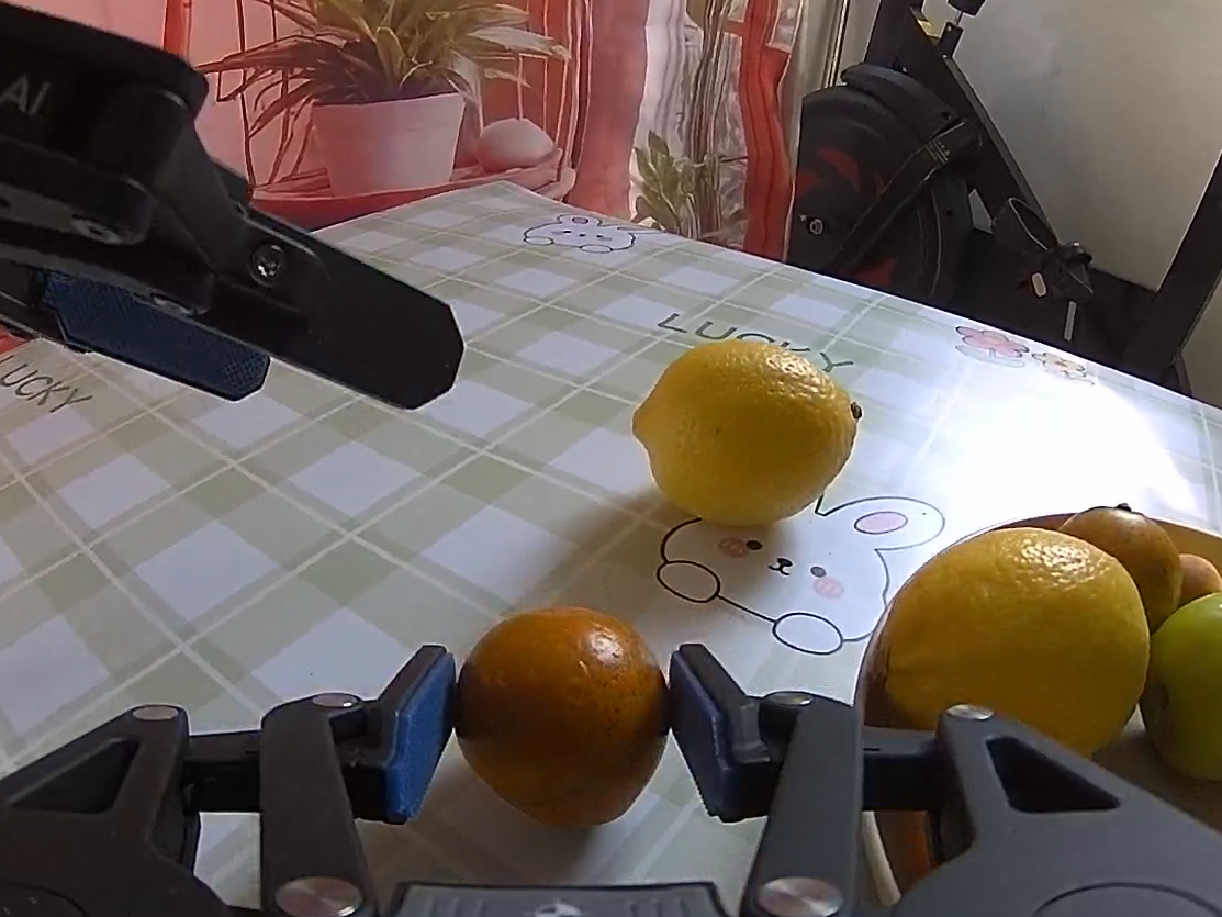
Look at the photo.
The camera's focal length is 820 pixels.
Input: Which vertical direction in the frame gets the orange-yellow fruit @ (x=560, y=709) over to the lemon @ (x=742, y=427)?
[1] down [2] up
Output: [2] up
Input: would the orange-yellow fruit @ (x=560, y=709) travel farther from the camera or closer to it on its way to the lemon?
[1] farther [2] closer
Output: [1] farther
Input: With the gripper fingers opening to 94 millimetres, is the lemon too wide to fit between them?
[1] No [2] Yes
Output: [1] No
